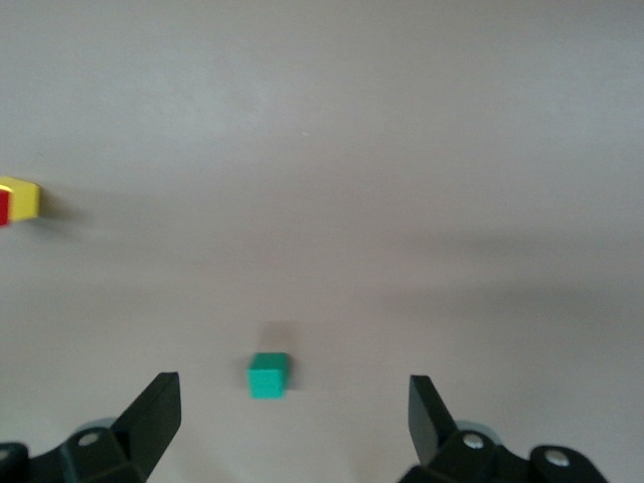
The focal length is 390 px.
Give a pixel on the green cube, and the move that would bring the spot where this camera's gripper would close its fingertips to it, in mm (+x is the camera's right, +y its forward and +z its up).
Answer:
(268, 375), offset (-69, 388, -129)

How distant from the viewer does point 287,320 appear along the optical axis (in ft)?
1.922

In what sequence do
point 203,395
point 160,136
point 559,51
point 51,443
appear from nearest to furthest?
point 559,51
point 160,136
point 203,395
point 51,443

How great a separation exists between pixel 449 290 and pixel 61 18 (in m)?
0.640

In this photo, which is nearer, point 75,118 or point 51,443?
point 75,118

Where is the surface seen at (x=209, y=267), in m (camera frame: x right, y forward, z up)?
(-0.170, 0.576, -0.036)

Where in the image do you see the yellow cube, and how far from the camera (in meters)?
(22, 197), 0.550 meters

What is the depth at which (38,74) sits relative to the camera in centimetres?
53.0

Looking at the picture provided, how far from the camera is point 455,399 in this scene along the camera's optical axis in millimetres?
592

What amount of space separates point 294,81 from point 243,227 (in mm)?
211

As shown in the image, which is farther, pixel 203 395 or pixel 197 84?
pixel 203 395

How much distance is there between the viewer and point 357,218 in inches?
21.33

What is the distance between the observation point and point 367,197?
53.4 centimetres

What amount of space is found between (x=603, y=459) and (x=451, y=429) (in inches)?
26.79

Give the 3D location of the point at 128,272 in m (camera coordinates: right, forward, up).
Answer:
(-0.299, 0.590, -0.044)

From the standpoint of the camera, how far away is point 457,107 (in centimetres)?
49.7

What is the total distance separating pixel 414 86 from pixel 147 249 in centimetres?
44.0

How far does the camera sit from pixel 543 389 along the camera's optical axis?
579 mm

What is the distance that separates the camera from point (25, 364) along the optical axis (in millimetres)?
644
